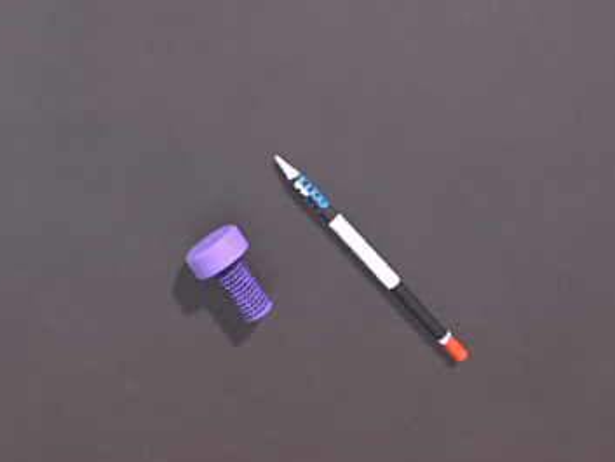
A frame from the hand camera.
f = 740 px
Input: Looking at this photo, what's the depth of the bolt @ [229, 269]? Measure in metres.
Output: approx. 0.364 m
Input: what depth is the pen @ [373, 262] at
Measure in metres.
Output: approx. 0.381 m
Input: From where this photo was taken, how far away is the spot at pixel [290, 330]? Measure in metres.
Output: approx. 0.398 m
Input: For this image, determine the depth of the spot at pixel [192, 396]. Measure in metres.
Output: approx. 0.407 m
